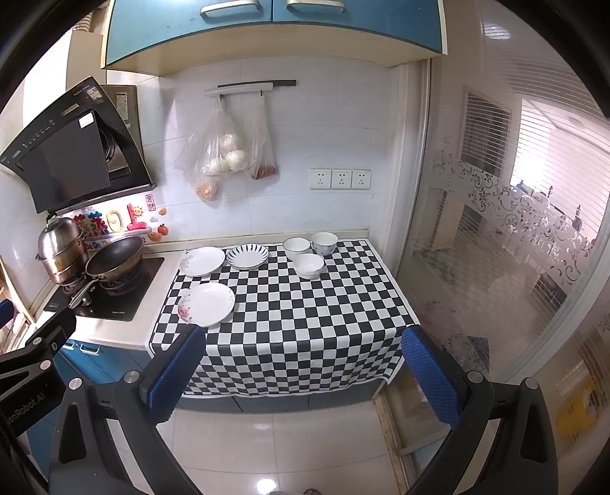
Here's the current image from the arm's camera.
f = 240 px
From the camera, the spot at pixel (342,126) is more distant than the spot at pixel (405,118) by 6 inches.
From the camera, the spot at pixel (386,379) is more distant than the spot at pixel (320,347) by 8 inches.
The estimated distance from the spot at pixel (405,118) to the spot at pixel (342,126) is 10 inches.
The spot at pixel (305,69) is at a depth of 27 inches.
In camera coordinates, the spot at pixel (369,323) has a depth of 29 inches.
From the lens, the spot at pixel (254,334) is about 27 inches away.
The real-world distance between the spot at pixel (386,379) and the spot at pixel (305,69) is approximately 52 inches.
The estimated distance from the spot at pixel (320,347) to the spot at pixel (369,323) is 7 inches.
